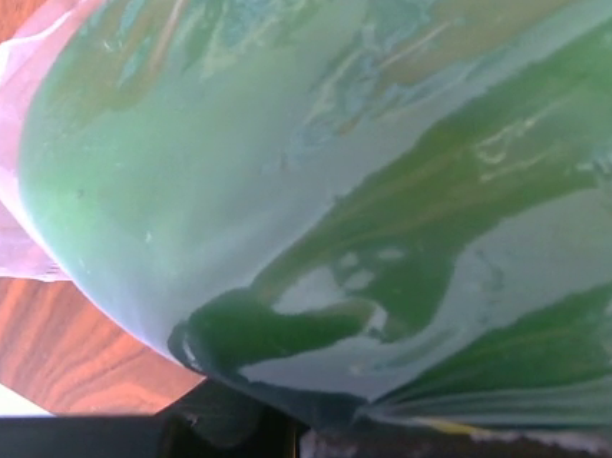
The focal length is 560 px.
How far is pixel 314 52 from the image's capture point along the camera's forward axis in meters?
0.091

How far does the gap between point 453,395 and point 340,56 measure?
5.4 centimetres

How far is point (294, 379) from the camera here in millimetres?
79

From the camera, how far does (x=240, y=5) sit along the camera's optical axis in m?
0.100

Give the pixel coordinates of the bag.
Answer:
(343, 126)

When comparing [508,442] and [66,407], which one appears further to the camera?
[66,407]

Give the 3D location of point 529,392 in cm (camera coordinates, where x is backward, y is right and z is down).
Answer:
(-7.2, 2.9, 2.1)

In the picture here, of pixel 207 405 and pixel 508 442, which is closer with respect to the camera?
pixel 508 442

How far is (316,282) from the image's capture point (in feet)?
0.253

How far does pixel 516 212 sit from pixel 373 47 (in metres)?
0.035

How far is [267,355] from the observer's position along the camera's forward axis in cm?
8.0

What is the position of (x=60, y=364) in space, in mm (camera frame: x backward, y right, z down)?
(-271, -116, 64)

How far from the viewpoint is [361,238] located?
0.076m

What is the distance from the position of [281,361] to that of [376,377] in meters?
0.014

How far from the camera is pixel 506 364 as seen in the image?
0.234ft

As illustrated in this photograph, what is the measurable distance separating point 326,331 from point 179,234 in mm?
28

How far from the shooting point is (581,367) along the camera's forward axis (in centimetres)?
7.0
